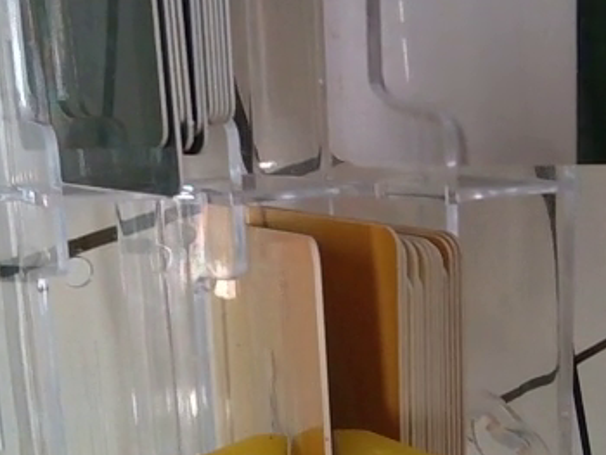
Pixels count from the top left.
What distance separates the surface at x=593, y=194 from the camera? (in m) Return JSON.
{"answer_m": 0.24}
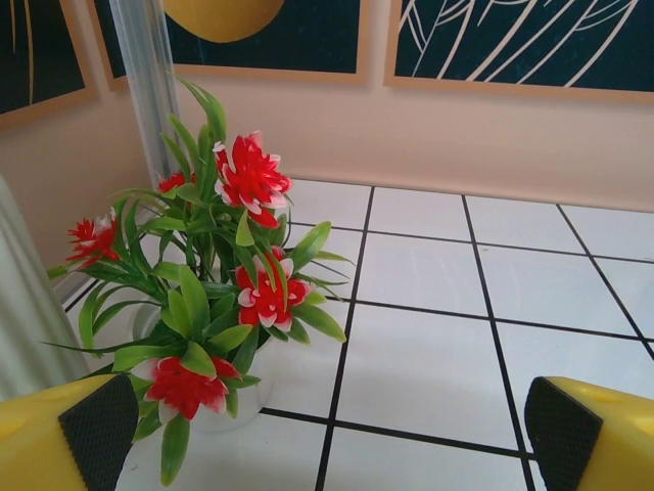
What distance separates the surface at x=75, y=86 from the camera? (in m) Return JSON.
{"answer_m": 0.37}
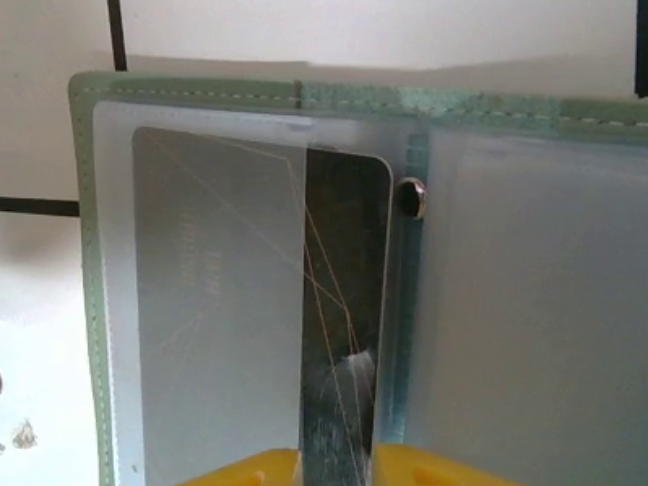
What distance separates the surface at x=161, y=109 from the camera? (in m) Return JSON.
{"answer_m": 0.12}
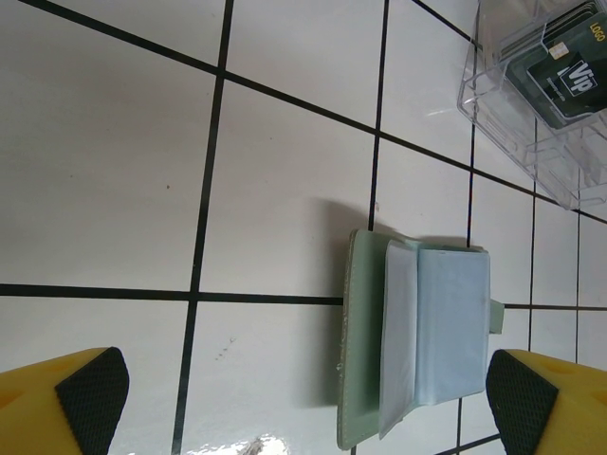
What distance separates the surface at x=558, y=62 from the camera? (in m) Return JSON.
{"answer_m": 0.25}
